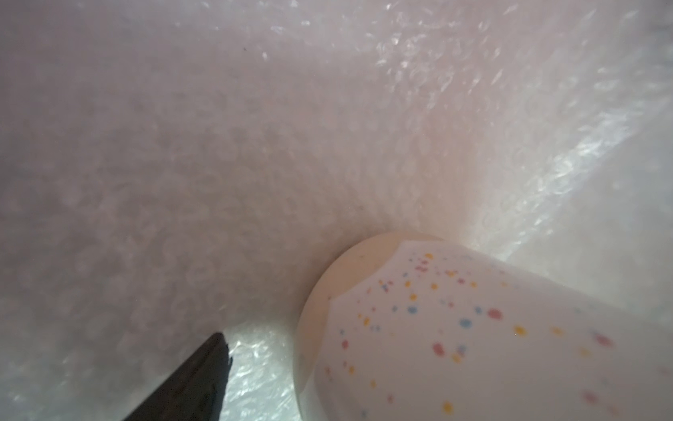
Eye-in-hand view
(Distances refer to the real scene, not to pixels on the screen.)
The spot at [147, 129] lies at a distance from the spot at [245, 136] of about 0.027 m.
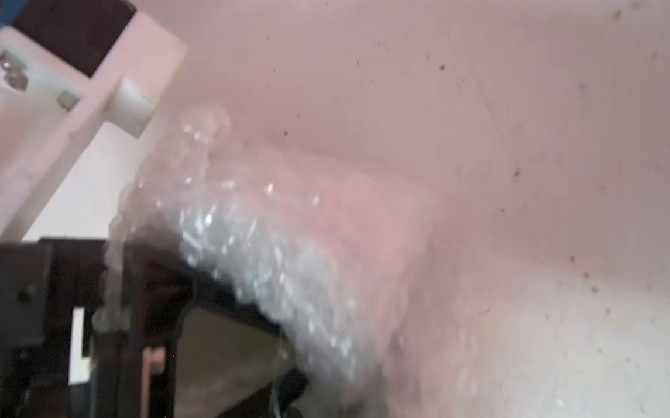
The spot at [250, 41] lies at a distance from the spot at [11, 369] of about 0.153 m.
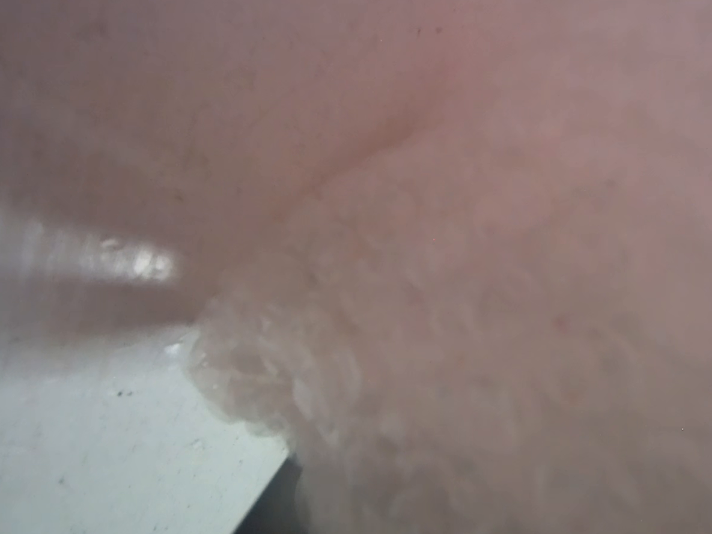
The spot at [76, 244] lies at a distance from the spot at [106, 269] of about 0.007 m.
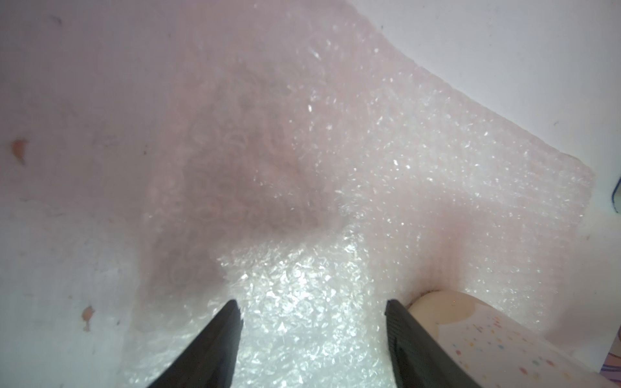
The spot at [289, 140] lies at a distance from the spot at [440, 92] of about 0.096 m.
